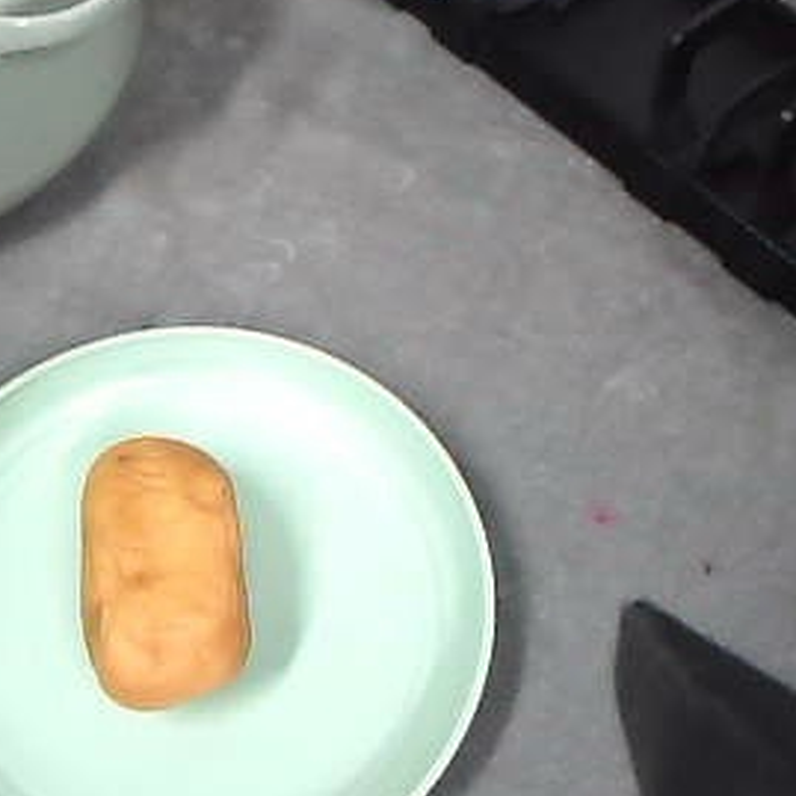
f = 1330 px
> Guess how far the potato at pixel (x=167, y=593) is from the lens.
39.8 centimetres
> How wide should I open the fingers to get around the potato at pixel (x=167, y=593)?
4.9 centimetres
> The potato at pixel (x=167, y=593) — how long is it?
8.4 centimetres
